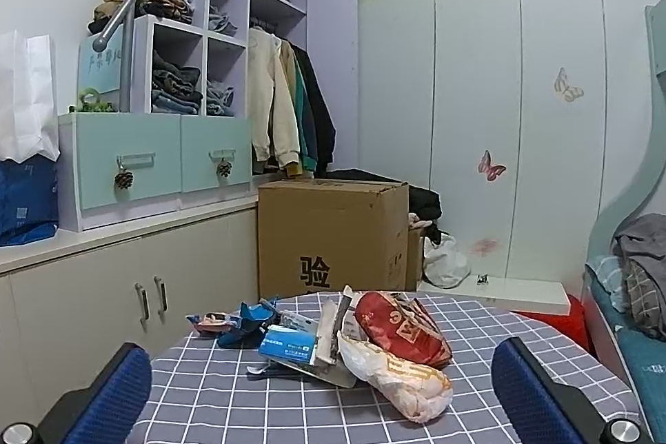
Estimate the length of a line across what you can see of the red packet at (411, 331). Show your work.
True size ≈ 13.2 cm
Edges: (356, 302), (451, 352)
Size in pixels = √((451 - 356)² + (352 - 302)²) = 107 px
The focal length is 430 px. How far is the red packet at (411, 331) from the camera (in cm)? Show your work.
Distance = focal length × true size / size in pixels = 430 × 13.2 / 107 = 53.0 cm
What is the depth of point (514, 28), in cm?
161.2
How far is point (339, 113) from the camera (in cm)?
193.1
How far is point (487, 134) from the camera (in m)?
1.755
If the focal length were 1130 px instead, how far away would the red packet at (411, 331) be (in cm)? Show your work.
Distance = focal length × true size / size in pixels = 1130 × 13.2 / 107 = 139.4 cm
